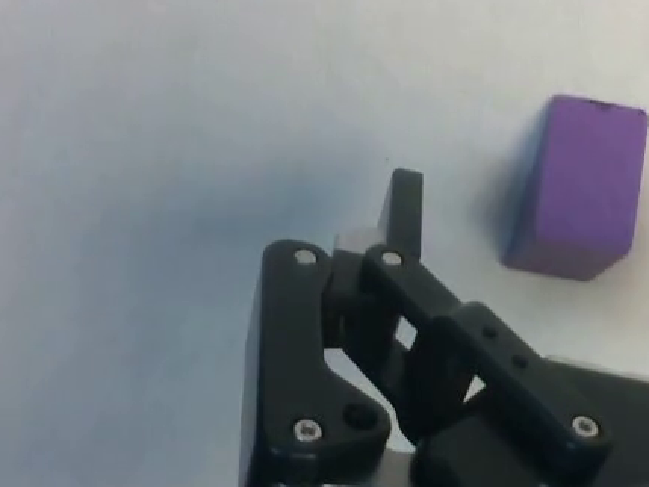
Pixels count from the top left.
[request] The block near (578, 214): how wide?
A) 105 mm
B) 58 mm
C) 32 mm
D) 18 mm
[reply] C)
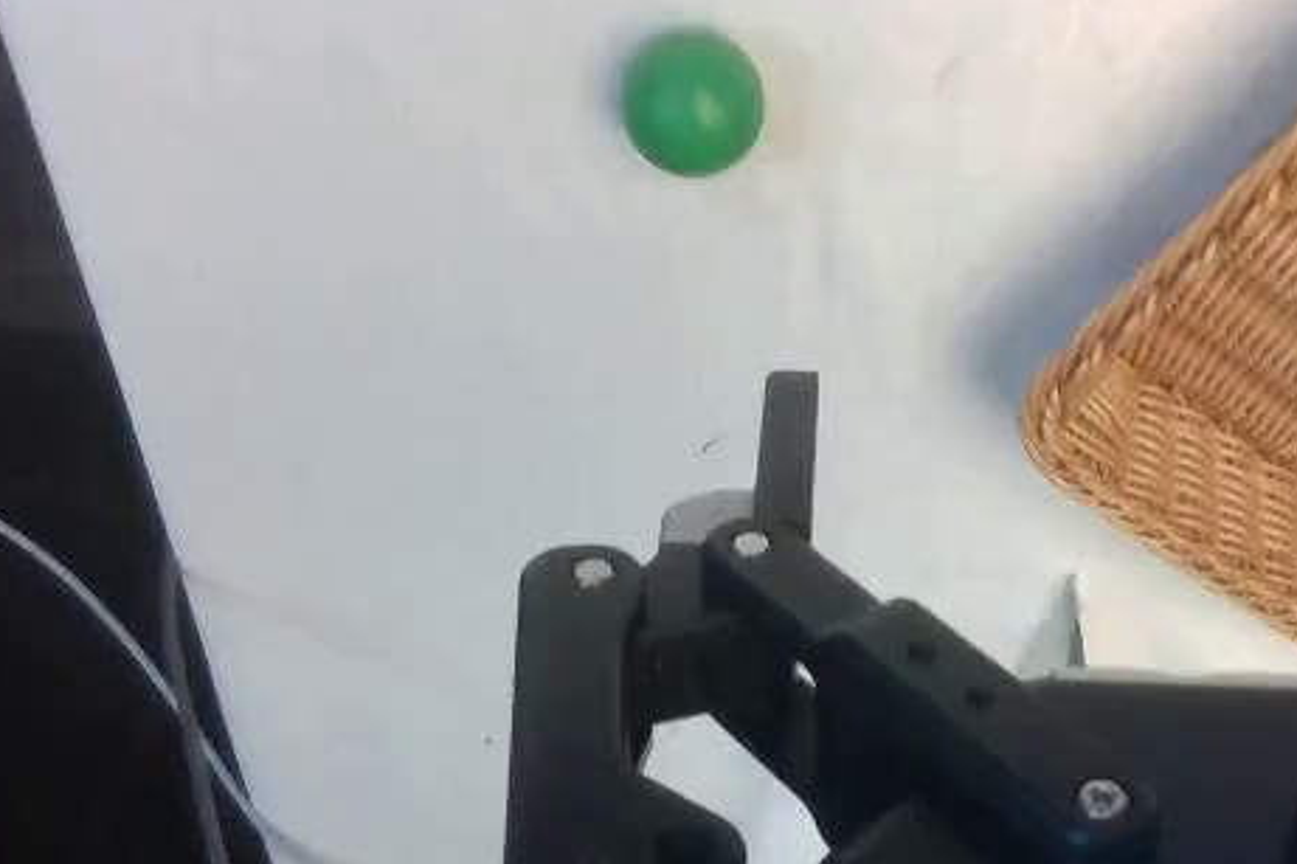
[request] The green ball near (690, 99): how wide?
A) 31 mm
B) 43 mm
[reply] B)
